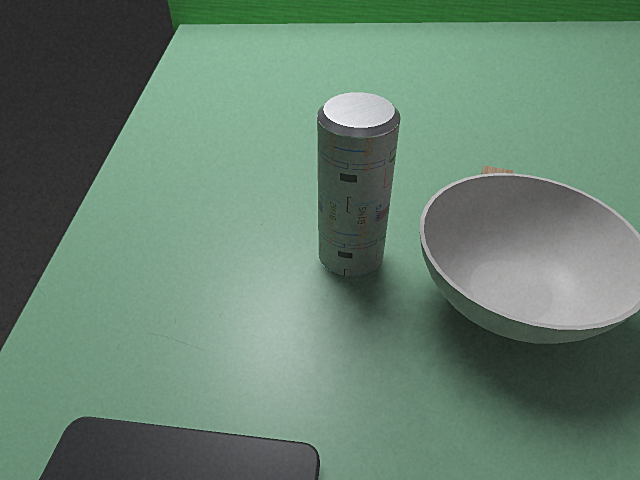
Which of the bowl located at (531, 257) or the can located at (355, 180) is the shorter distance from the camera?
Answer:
The can
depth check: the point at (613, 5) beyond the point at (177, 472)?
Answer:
Yes
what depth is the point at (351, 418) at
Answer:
29.8 cm
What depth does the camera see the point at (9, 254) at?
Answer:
172.7 cm
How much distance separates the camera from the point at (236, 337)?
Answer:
34.2 cm
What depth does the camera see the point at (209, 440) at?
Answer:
28.0 cm
